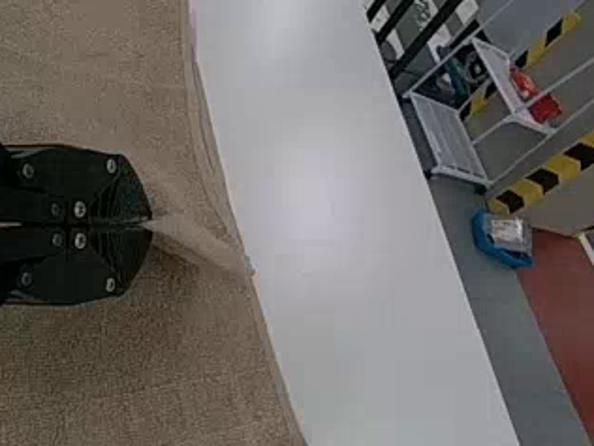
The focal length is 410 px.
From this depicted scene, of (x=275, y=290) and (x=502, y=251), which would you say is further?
(x=502, y=251)

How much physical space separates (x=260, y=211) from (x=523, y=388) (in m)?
1.720

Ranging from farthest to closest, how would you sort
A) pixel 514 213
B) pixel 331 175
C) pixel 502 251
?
pixel 514 213, pixel 502 251, pixel 331 175

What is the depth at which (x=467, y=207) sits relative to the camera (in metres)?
2.120

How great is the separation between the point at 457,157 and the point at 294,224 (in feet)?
6.733

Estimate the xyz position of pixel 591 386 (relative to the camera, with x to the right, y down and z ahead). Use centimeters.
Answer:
(132.1, 73.5, 184.9)

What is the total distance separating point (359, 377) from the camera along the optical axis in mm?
306

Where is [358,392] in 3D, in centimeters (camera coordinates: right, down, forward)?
(4.4, 12.4, 29.9)

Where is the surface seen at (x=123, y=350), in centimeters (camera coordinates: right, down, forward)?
(-9.9, 7.3, 23.0)

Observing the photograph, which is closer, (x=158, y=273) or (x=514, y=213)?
(x=158, y=273)

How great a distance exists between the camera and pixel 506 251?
1.975m

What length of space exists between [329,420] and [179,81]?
0.294 meters

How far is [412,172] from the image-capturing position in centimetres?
48.6

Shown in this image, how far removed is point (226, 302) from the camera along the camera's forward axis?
277mm

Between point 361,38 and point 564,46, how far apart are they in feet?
6.430

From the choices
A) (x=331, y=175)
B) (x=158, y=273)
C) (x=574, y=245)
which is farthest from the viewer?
(x=574, y=245)

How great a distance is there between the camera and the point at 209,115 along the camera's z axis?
0.364 m

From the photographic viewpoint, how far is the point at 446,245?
444 mm

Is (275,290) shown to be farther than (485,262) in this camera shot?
No

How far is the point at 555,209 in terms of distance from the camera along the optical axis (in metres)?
2.235

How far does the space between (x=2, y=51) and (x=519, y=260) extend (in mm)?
2133

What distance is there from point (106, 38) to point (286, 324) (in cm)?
27.7

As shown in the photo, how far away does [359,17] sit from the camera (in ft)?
2.120
